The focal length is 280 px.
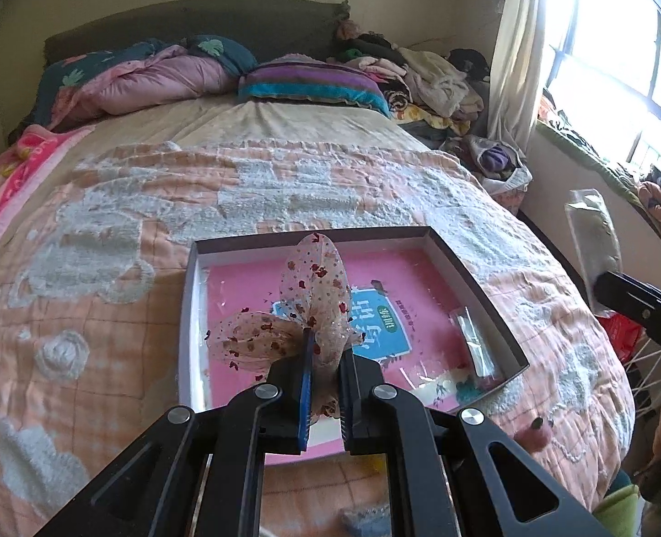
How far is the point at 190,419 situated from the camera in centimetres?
6.2

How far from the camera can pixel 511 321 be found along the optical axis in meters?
0.309

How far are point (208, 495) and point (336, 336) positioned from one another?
0.077m

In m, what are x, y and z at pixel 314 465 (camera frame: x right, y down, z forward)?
(-0.011, 0.148, 0.173)

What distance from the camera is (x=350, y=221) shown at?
1.349ft

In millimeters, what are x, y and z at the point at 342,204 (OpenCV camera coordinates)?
(19, -99, 428)

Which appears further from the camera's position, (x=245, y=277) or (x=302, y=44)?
(x=302, y=44)

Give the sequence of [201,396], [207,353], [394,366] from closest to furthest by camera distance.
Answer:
[201,396] < [207,353] < [394,366]

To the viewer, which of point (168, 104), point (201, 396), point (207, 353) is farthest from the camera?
point (168, 104)

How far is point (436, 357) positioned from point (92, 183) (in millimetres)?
633

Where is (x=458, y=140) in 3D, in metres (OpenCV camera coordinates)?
(0.774, -0.773, 1.448)

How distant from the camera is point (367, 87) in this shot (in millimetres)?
985

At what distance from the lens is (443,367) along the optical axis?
25.0 centimetres

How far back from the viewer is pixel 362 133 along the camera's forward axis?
754mm

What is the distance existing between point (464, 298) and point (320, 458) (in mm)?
243

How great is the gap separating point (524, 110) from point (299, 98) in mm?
1384

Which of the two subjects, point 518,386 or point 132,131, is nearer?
point 518,386

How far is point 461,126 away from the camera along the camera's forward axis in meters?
1.488

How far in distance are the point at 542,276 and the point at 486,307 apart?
0.232 metres

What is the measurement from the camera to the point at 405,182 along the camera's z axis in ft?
1.809

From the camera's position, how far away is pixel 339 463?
0.583 ft

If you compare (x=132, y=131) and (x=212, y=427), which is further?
(x=132, y=131)

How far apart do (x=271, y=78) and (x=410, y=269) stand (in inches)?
37.00
